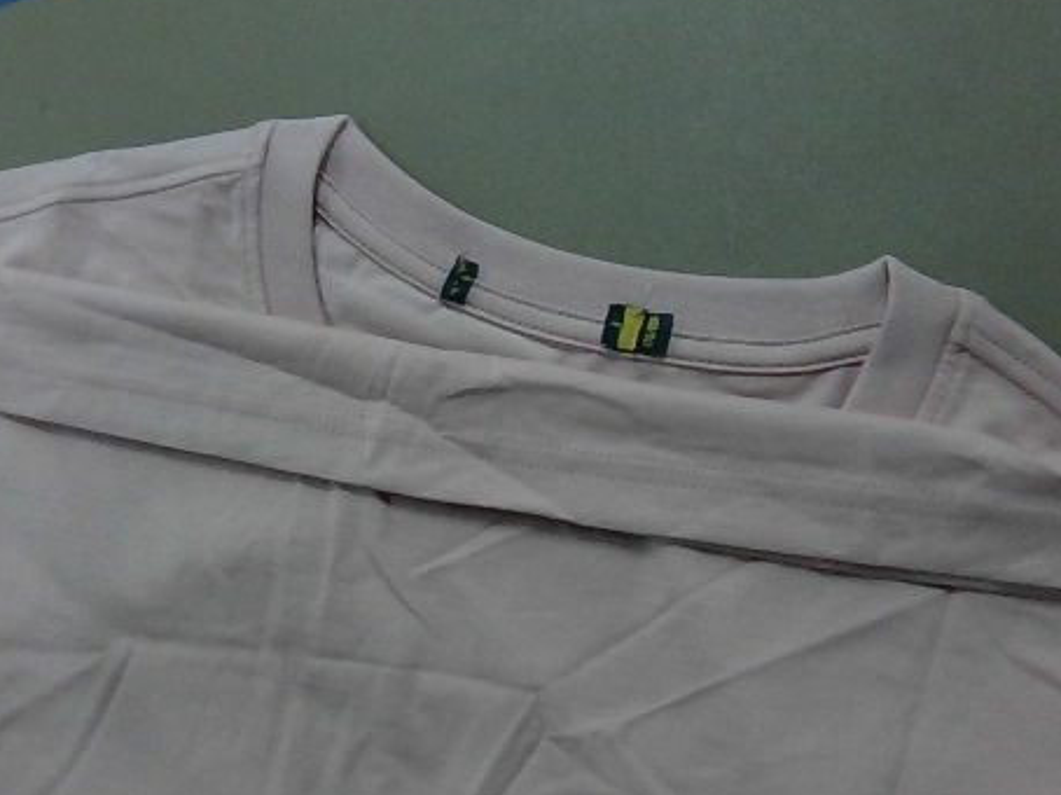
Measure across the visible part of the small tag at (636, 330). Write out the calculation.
True span ≈ 1.6 cm
Endpoints: (606, 325), (668, 337)
Span in pixels = √((668 − 606)² + (337 − 325)²) = 63 px
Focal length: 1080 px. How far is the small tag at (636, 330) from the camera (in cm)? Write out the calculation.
Distance = focal length × true span / span in pixels = 1080 × 1.6 / 63 = 27.4 cm
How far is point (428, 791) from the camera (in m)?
0.279
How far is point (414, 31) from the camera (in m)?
0.303
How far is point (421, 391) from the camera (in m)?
0.291
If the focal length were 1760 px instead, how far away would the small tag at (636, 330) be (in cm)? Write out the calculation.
Distance = focal length × true span / span in pixels = 1760 × 1.6 / 63 = 44.7 cm
